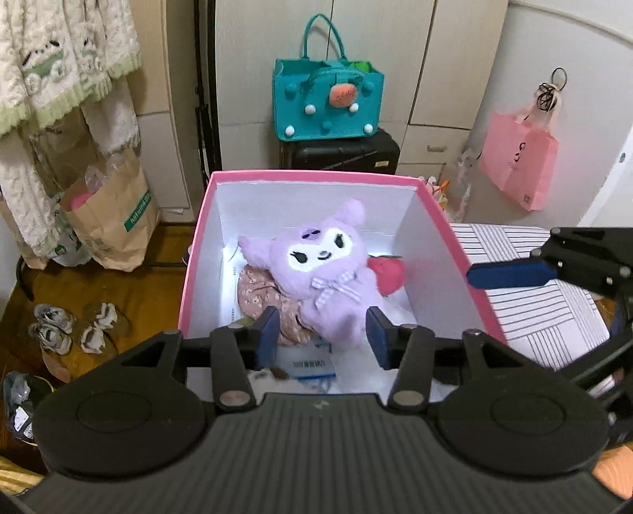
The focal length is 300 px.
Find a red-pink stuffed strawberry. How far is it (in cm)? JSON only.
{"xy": [390, 273], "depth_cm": 28.7}
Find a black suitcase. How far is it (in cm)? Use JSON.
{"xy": [340, 152], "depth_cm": 79.9}
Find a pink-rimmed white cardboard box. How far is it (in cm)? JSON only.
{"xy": [301, 176], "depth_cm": 26.3}
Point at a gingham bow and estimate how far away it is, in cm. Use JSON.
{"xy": [336, 286], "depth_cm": 20.2}
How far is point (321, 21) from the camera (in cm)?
68.1
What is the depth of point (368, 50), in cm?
78.5
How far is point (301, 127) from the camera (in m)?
0.753
